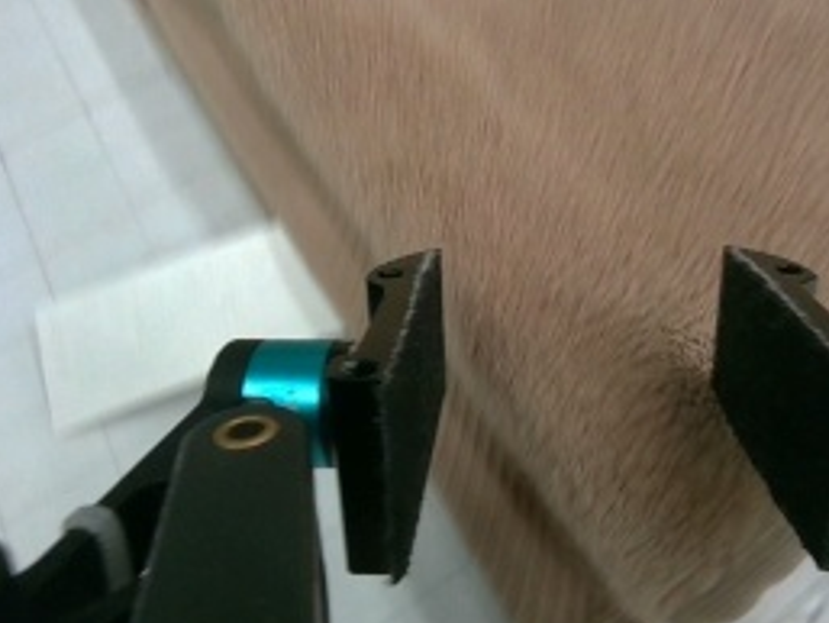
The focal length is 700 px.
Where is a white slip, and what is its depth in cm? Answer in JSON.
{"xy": [166, 321], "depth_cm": 15.3}
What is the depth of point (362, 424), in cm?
7.3
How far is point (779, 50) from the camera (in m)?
0.168
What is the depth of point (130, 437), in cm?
14.1
